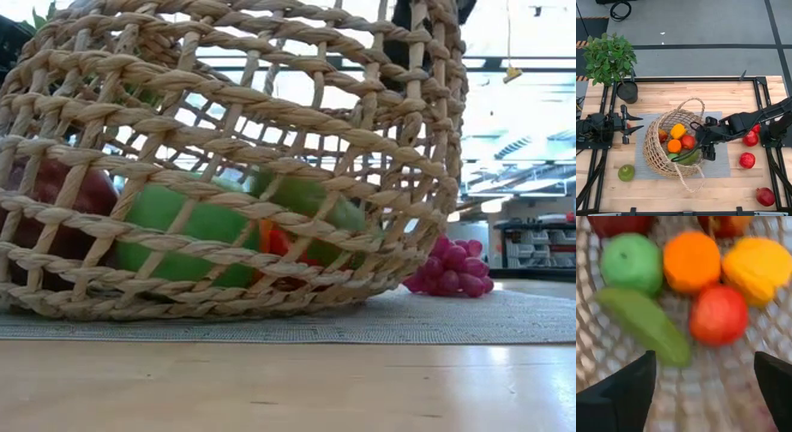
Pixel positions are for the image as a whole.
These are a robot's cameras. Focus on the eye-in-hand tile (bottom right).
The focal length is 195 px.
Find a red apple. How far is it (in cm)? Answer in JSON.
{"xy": [718, 315], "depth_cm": 20.3}
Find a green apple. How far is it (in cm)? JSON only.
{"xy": [632, 263], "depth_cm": 21.8}
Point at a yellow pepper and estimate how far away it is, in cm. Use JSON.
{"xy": [757, 266], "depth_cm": 21.9}
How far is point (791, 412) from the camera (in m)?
0.075
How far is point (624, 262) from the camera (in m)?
0.217
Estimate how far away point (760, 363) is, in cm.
9.9
